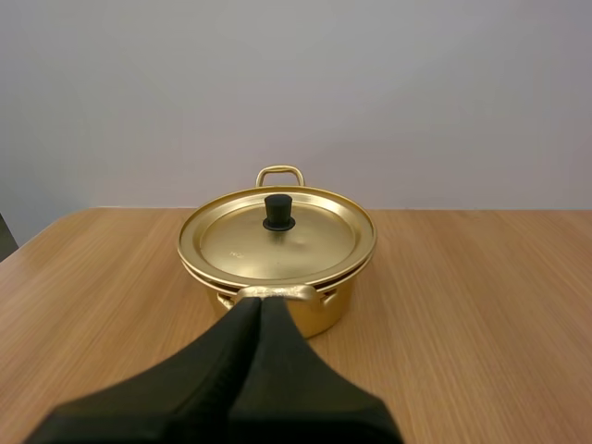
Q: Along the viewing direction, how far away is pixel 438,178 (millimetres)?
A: approx. 472 millimetres
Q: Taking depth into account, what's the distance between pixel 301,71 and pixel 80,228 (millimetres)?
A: approx. 337 millimetres
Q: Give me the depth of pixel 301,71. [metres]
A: approx. 0.409 metres
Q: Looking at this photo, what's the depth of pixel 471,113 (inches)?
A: approx. 16.8 inches
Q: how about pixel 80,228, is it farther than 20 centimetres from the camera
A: yes
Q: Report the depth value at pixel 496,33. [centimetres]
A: approx. 38.2 centimetres
